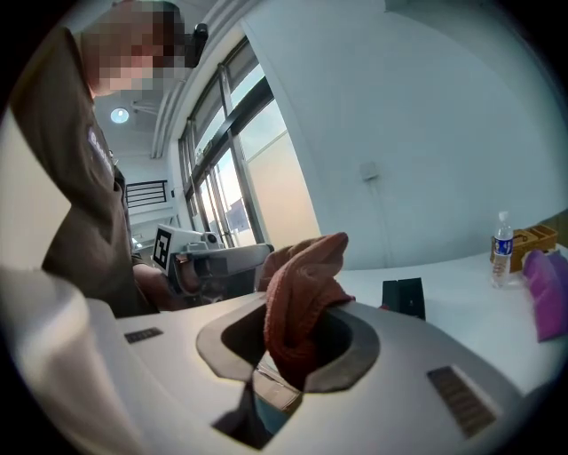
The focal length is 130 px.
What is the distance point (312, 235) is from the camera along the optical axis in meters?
1.192

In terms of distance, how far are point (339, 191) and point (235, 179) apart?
146.3 cm

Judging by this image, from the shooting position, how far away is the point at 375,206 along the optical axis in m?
0.616

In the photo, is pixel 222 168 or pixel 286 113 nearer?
pixel 286 113

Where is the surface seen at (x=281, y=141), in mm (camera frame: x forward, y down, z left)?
(1214, -852, 41)

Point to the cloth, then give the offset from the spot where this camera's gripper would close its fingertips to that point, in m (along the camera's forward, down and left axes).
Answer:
(302, 292), offset (-0.025, -0.010, -0.018)

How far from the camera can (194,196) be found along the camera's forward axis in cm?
252.7

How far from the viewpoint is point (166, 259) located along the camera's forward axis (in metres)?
0.159

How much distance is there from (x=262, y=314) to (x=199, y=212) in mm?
2974

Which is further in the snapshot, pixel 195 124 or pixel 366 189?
pixel 195 124

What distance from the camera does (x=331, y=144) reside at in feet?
2.215

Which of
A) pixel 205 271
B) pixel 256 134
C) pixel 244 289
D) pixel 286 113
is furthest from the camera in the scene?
pixel 256 134

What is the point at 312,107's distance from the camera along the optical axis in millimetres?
674

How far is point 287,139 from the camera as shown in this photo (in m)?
1.167

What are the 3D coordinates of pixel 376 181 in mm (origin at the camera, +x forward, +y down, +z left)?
(589, -229, -465)

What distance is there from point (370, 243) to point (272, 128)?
4.759 ft

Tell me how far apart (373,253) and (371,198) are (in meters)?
0.303

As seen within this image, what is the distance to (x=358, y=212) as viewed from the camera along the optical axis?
673mm

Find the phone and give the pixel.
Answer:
(404, 296)
